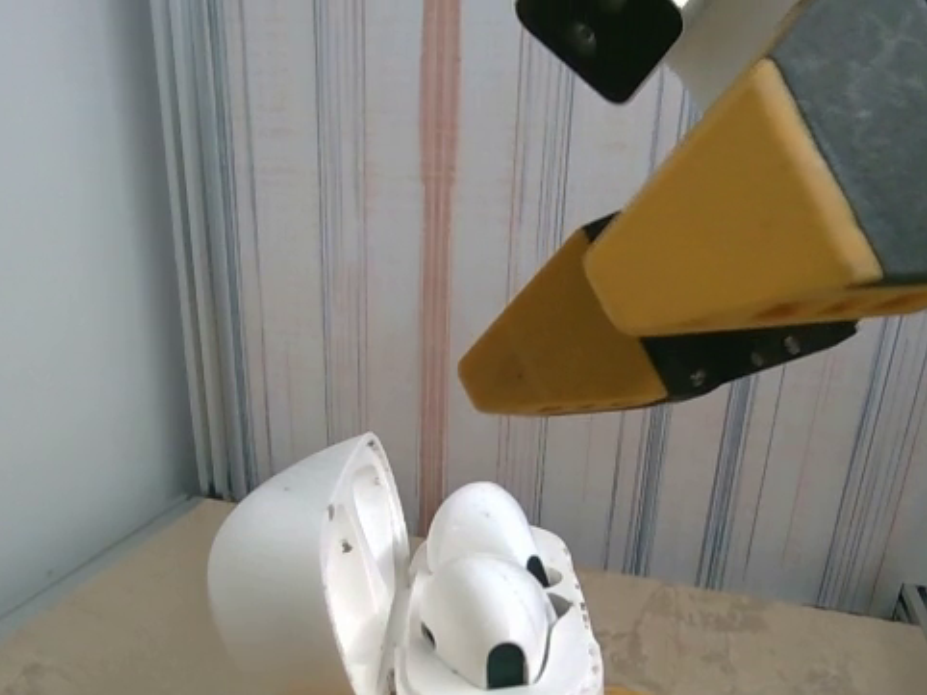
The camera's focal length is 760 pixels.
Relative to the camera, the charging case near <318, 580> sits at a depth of 0.075m.
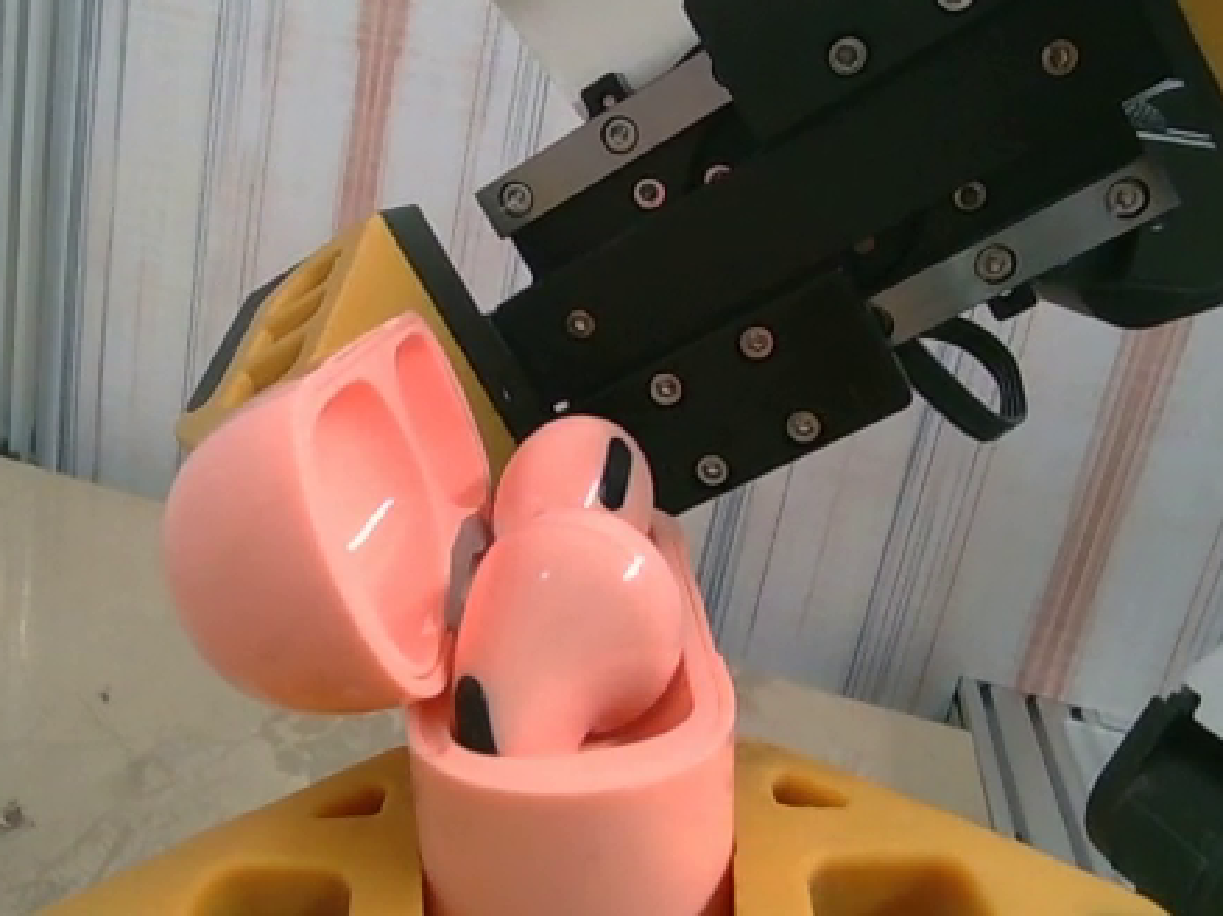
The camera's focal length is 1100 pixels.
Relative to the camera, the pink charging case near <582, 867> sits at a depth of 0.062m.
